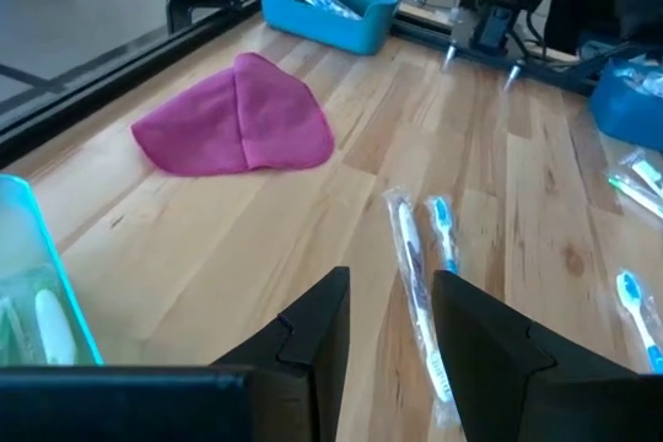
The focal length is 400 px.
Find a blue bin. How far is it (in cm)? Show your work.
Position in the image: (357, 36)
Edges: (274, 27), (389, 27)
Span in pixels = 389 - 274 = 115 px
True span ≈ 17.0 cm
Depth = focal length * true span / span in pixels = 400 * 17.0 / 115 = 59.1 cm
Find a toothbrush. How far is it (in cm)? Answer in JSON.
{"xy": [630, 295], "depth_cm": 32.8}
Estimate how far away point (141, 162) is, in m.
0.345
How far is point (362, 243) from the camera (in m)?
0.328
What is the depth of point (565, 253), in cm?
36.7
